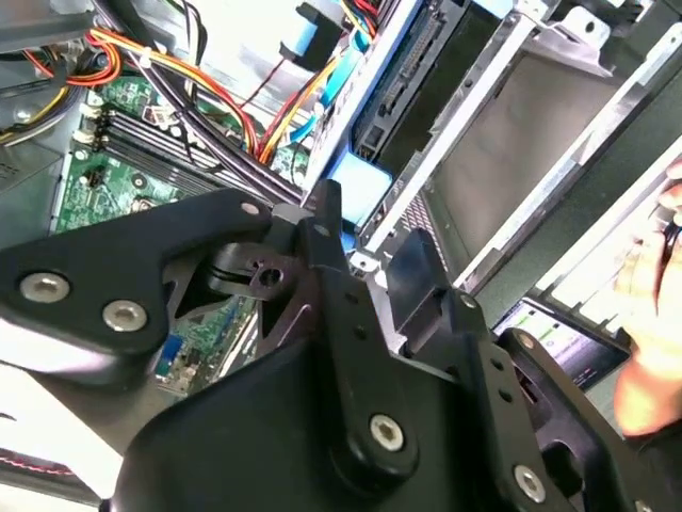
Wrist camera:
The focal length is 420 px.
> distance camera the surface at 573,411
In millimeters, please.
98
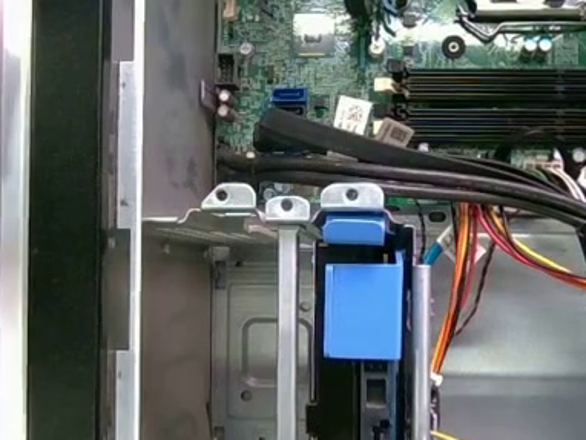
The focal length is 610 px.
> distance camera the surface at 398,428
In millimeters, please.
168
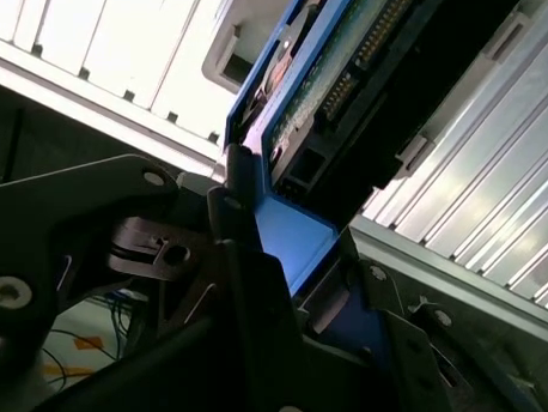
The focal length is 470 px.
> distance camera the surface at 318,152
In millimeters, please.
130
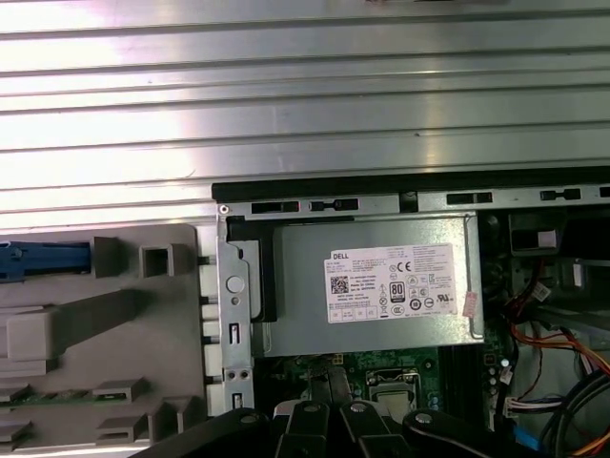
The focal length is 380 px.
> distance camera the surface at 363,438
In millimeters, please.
96
